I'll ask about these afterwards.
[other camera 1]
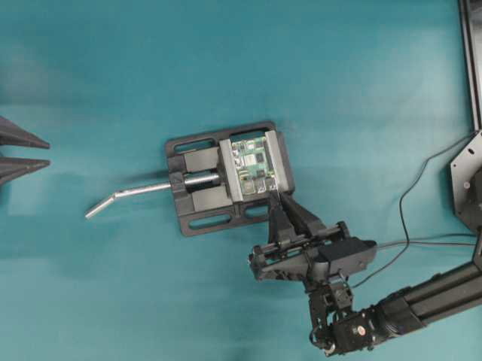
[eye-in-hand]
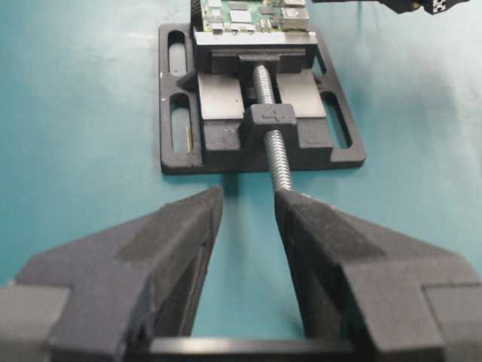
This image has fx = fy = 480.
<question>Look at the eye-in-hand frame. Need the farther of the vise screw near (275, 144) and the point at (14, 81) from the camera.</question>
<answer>the point at (14, 81)</answer>
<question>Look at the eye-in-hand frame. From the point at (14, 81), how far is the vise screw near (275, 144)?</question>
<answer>25 cm</answer>
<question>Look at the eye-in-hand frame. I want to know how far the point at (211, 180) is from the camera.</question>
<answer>37 cm</answer>
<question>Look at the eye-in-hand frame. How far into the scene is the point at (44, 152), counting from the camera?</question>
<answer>38 cm</answer>
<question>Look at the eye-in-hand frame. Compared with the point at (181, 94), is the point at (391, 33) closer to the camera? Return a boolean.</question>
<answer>false</answer>
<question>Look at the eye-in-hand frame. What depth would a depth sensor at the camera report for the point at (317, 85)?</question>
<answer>44 cm</answer>
